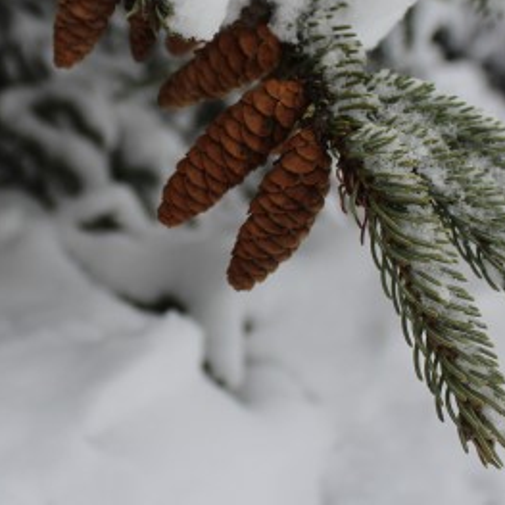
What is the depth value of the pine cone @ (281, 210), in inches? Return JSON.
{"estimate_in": 13.5}
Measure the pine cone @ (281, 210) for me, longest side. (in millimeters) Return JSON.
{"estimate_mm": 48}
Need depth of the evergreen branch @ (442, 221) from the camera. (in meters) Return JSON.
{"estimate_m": 0.355}
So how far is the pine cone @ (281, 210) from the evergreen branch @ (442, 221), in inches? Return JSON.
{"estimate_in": 1.9}
